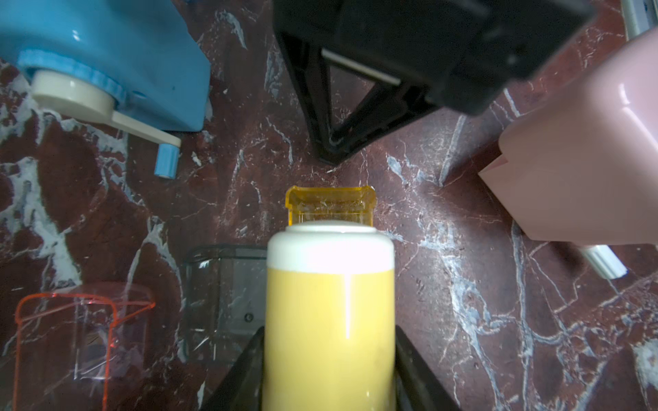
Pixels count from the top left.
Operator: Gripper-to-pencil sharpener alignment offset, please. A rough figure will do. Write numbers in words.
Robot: zero millimetres right and thirty-one millimetres up
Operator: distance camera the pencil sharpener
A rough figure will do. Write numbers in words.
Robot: sixty-seven millimetres
